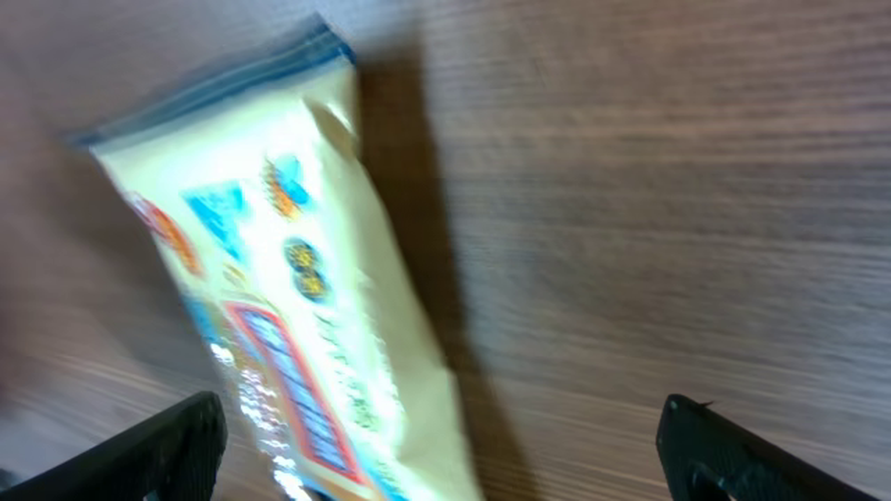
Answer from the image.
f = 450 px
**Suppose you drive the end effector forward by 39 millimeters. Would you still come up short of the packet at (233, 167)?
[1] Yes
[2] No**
[1] Yes

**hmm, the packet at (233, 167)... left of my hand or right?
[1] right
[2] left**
[2] left

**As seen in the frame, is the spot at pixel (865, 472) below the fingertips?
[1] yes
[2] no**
[1] yes

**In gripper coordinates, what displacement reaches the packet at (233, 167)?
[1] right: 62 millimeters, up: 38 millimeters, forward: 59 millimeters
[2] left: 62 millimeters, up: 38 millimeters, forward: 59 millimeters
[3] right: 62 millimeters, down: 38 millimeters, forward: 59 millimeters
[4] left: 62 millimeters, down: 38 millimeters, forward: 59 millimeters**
[2] left: 62 millimeters, up: 38 millimeters, forward: 59 millimeters

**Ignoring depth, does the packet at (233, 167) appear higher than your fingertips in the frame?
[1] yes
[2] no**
[1] yes

